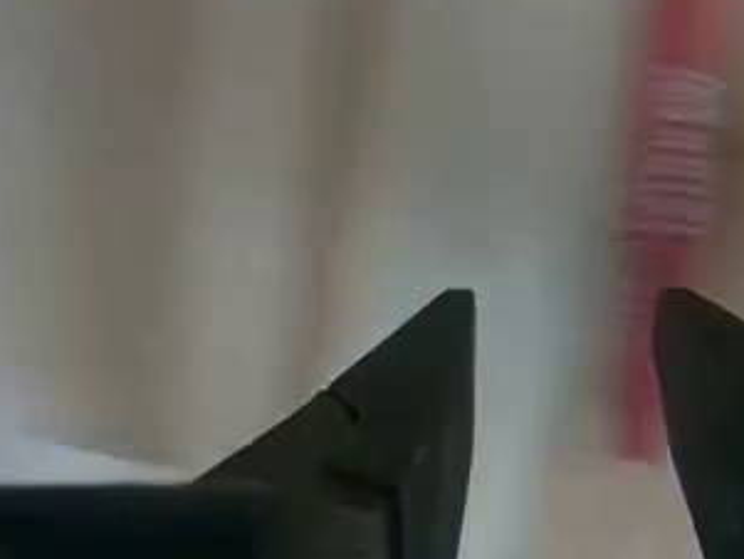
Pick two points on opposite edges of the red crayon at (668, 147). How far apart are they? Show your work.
True size ≈ 1.3 cm
Edge pixels: (628, 143), (718, 154)
Size in the image = √((718 - 628)² + (154 - 143)²) = 91 px
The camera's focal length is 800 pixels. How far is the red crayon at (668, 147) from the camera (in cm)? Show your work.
Depth = focal length · true size / size in the image = 800 · 1.3 / 91 = 11.4 cm
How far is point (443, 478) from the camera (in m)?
0.078
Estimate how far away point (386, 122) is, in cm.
11.4
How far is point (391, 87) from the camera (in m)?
0.112
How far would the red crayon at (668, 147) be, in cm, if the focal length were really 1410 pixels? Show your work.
Depth = focal length · true size / size in the image = 1410 · 1.3 / 91 = 20.1 cm
